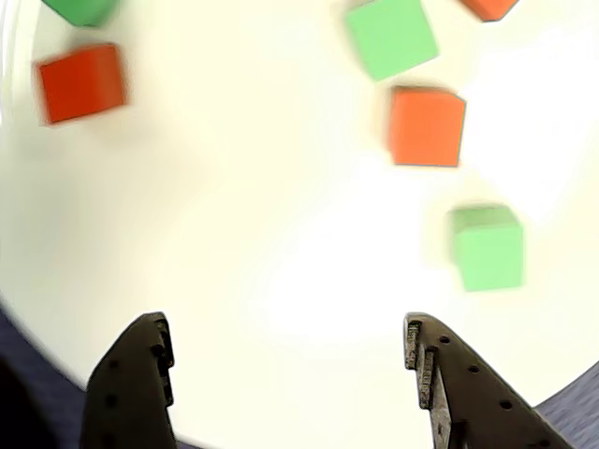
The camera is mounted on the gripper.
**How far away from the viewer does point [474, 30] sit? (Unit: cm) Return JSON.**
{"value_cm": 16.7}

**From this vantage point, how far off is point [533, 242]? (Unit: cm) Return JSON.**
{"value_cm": 18.6}

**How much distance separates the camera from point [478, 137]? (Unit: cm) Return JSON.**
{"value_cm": 17.5}

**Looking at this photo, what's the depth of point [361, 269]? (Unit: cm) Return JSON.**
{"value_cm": 18.6}

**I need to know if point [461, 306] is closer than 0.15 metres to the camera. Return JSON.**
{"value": false}

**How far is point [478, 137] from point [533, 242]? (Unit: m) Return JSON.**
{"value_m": 0.047}

